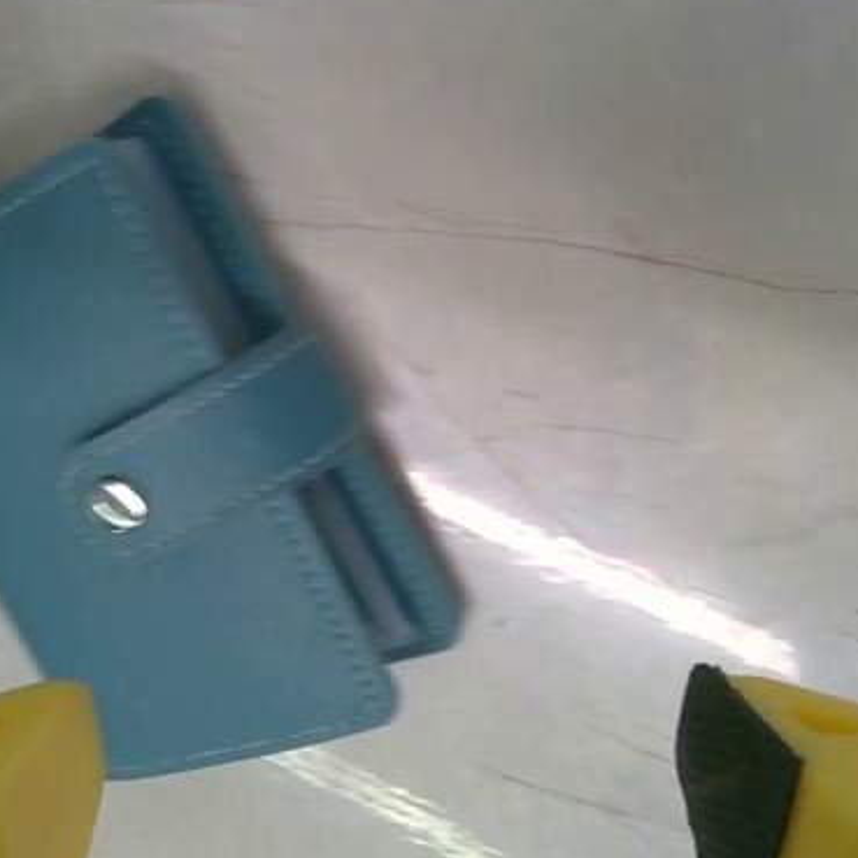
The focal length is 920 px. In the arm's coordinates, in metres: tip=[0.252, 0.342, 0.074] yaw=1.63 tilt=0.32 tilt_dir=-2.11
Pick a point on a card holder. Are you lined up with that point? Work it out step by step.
Card holder: pixel (94, 366)
Going straight down, the gripper lands at: (492, 489)
Offset right in the image ≈ -0.062 m
Offset up in the image ≈ 0.023 m
Image right, in the arm's axes = (cos(yaw), sin(yaw)) = (cos(1.63), sin(1.63)) = (-0.059, 0.998)
Image up, in the arm's axes = (-sin(yaw), cos(yaw)) = (-0.998, -0.059)
Move = offset right × image right + offset up × image up = -0.062 × (-0.059, 0.998) + 0.023 × (-0.998, -0.059) = (-0.019, -0.063) m
Goal = tip + move = (0.252, 0.342) + (-0.019, -0.063) = (0.233, 0.279) m
Distance to move = √((-0.019)² + (-0.063)²) = 0.066 m
Lined up (within 0.02 m)? 0.066 ≥ 0.02, so no
